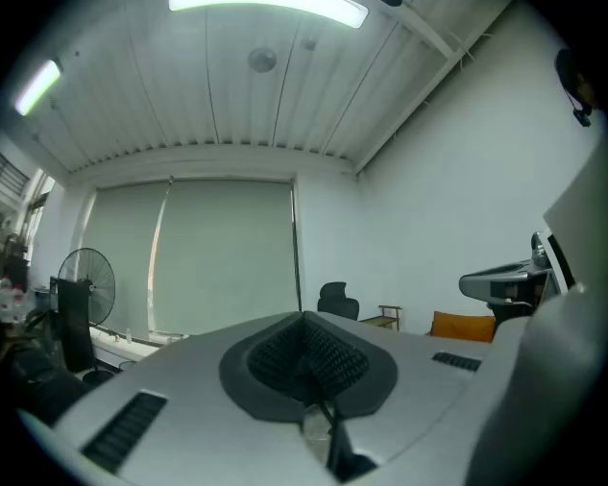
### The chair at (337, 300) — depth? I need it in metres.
1.34

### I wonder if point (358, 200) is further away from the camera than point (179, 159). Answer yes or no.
Yes.

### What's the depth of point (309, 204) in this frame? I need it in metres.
1.98

